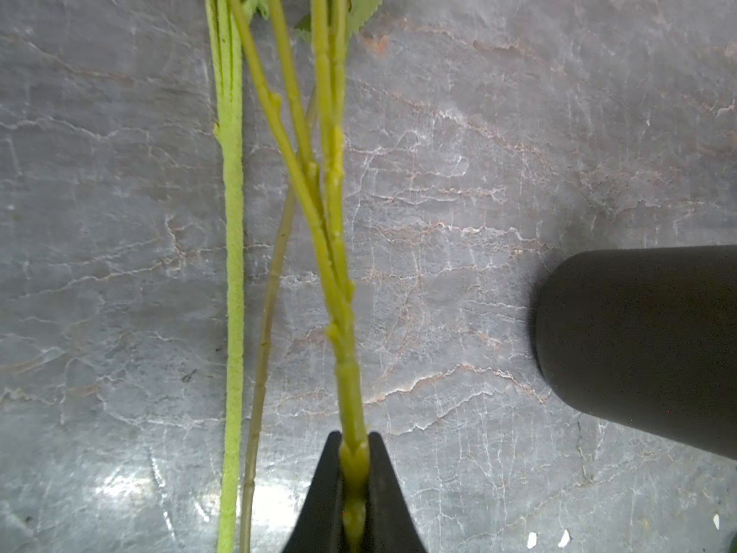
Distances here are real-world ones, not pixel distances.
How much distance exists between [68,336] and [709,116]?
0.488 metres

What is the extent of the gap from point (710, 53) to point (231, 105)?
43.1cm

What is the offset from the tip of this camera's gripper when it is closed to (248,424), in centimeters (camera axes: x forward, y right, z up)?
(3.6, -4.7, -1.1)

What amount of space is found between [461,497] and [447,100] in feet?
0.686

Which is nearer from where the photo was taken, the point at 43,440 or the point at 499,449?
the point at 43,440

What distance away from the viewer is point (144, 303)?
4.63 inches

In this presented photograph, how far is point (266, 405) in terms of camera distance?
0.135 m

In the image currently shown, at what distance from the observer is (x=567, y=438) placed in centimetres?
21.1

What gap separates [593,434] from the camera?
8.71 inches

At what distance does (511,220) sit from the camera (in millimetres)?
196

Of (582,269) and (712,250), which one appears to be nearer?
(712,250)

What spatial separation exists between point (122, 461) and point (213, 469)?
3.3cm

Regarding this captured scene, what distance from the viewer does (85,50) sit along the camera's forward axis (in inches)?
4.39

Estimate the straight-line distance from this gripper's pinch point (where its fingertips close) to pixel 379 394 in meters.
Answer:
0.063

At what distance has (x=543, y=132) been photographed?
0.210 m

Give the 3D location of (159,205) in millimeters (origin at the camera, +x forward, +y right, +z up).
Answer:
(120, -85, 27)

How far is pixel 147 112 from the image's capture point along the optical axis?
11.9 cm

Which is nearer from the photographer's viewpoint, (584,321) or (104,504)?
(104,504)

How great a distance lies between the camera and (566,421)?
0.211m

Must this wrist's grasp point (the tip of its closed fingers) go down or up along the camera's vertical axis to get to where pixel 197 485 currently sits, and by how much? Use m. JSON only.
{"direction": "down", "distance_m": 0.031}

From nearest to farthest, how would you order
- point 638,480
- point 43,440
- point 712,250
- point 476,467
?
point 43,440, point 712,250, point 476,467, point 638,480

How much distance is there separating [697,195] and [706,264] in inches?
8.32

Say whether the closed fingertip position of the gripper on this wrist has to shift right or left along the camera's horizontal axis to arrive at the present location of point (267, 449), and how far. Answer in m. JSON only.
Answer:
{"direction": "left", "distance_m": 0.039}

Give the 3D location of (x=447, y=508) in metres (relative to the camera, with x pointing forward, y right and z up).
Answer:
(0.172, 0.042, -0.118)

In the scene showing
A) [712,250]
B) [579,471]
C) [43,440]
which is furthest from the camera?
[579,471]

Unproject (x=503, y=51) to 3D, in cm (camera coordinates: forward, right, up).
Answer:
(19.8, 8.4, 13.3)

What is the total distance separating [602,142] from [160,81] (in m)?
0.279
